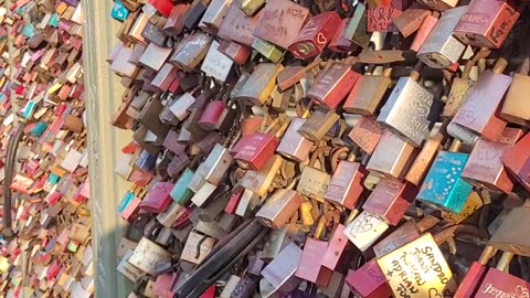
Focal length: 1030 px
[request] Looking at this photo, what's the depth of the padlock located at (486, 109)? (Unit: inches) Format: JSON
[reply] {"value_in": 26.0}
